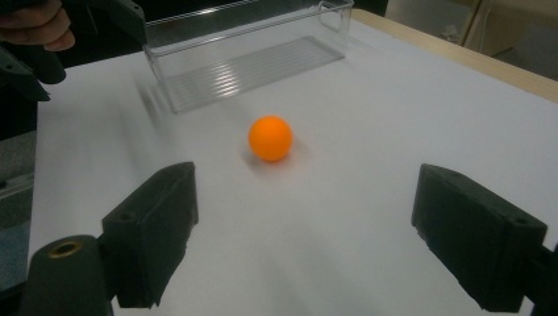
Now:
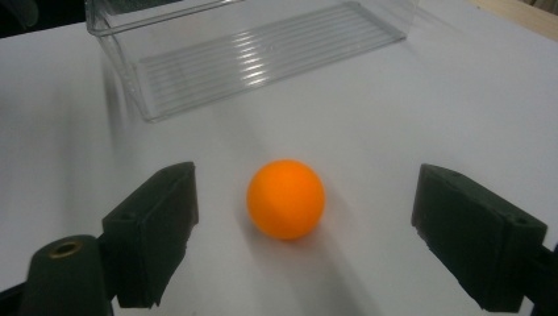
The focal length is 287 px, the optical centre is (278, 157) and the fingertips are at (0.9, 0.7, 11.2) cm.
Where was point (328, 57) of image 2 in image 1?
[294, 70]
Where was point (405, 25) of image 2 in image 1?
[343, 49]
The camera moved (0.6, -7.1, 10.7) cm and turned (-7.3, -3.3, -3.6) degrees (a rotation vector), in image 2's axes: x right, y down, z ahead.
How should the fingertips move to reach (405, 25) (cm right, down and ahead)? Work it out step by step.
Same point in image 1: (343, 49)
Lens distortion: small
Corrected for the turn = (343, 49) rotated by (7.3, 3.3, 3.6) degrees = (373, 8)
Parallax in x = 373 - 405 = -32 px
Pixels from centre = 373 - 278 = 95 px
Depth = (focal length * move right - pixels from centre * move ahead) / parallax = (287 * 0.6 - 95 * 10.7) / (-32) = (172.2 - 1016.5) / (-32) = -844.3 / (-32) = 26.4 cm
Right of the camera ~ 11.9 cm
Down from the camera ~ -12.3 cm
Offset = (right, down, depth) - fingertips = (11.9, -12.3, 26.4) - (0.9, 0.7, 11.2) = (11.0, -13.0, 15.2) cm
If I closed now, would that point be between the fingertips? no
